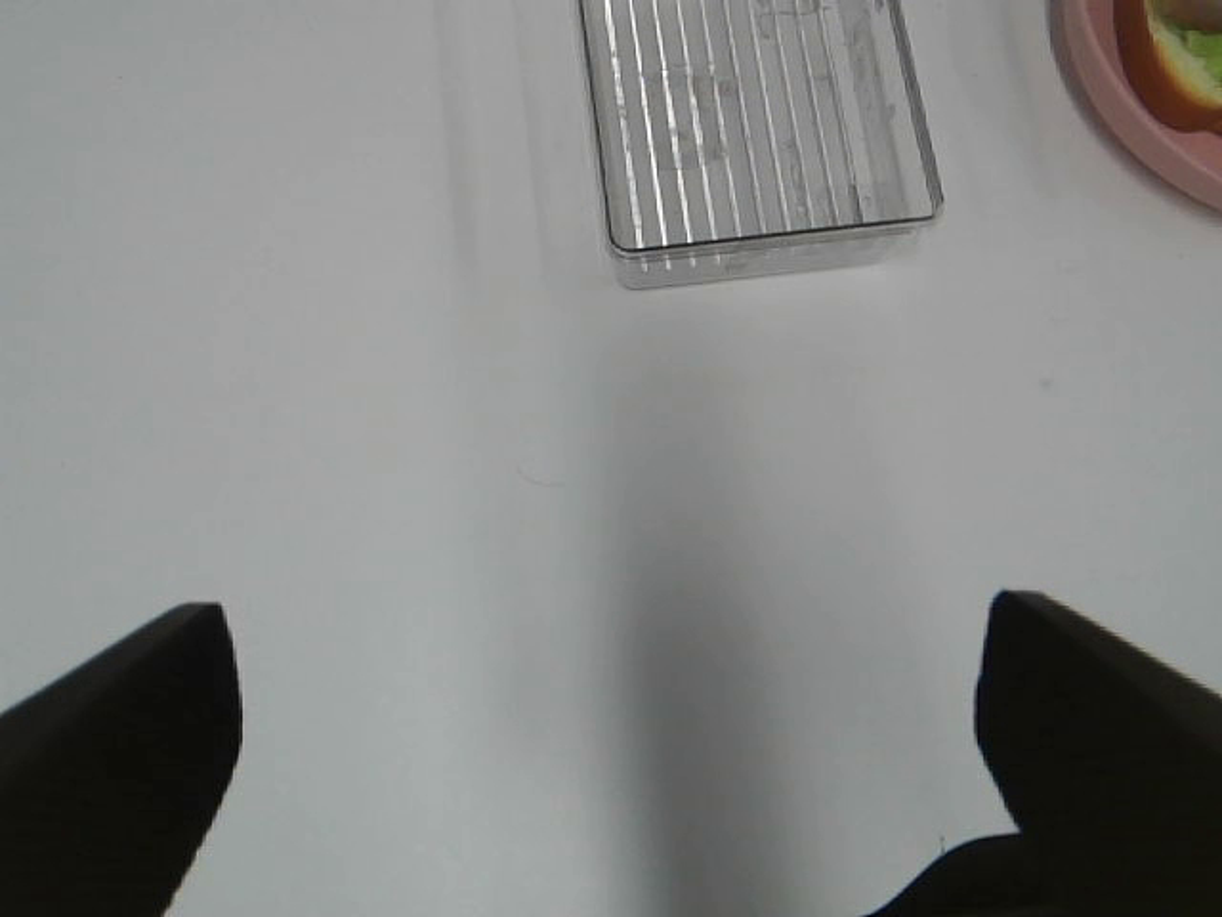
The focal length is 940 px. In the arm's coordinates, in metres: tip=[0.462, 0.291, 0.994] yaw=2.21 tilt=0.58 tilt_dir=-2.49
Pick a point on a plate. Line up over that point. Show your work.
Plate: at (1186, 161)
Spot straight below the gripper: (597, 640)
Offset right in the picture ≈ 0.242 m
Offset up in the picture ≈ 0.199 m
Picture right, in the arm's axes = (cos(yaw), sin(yaw)) = (cos(2.21), sin(2.21)) = (-0.597, 0.803)
Picture up, in the arm's axes = (-sin(yaw), cos(yaw)) = (-0.803, -0.597)
Move = offset right × picture right + offset up × picture up = 0.242 × (-0.597, 0.803) + 0.199 × (-0.803, -0.597) = (-0.304, 0.076) m
Target = tip + move = (0.462, 0.291) + (-0.304, 0.076) = (0.158, 0.367) m
Length of the move = √((-0.304)² + 0.076²) = 0.313 m
Lined up before moving (within 0.02 m)? 0.313 ≥ 0.02, so no
